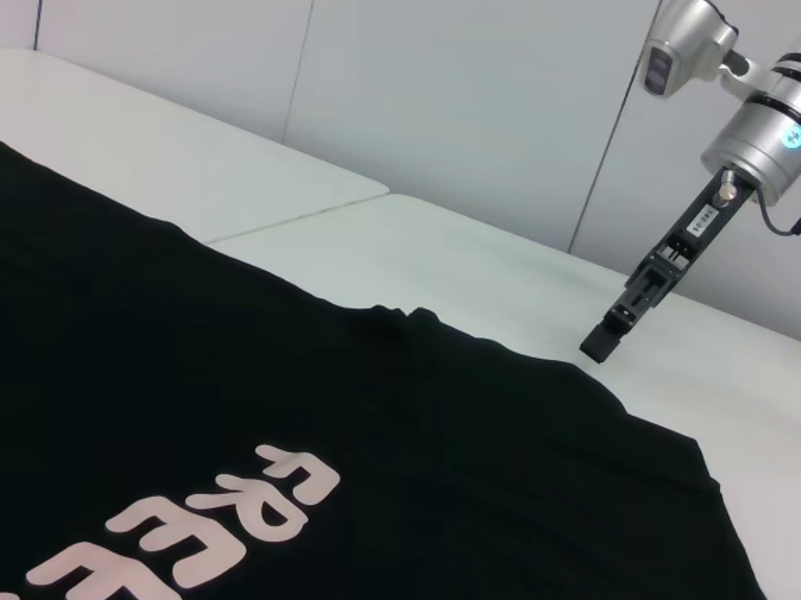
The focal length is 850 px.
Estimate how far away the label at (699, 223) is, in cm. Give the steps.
Physical span ≈ 1.9 cm
Edges: (691, 233), (713, 208)
Span in pixels = sqrt((713 - 691)^2 + (233 - 208)^2) = 33 px
Depth = focal length * physical span / span in pixels = 850 * 1.9 / 33 = 48.9 cm
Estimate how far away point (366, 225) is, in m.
0.76
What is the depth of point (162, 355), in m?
0.45
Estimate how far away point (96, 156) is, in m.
0.75
